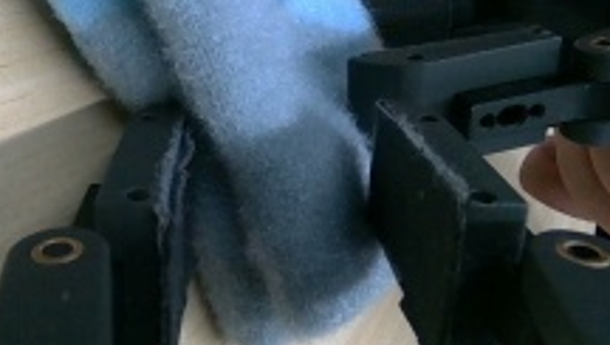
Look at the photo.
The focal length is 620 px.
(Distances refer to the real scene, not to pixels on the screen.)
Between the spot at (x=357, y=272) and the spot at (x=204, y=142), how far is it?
1.3 inches
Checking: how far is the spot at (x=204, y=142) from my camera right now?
3.9 inches
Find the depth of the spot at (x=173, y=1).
3.7 inches
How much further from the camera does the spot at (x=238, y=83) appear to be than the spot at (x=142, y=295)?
1.2 inches
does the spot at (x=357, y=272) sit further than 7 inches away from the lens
no
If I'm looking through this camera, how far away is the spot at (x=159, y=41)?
3.8 inches
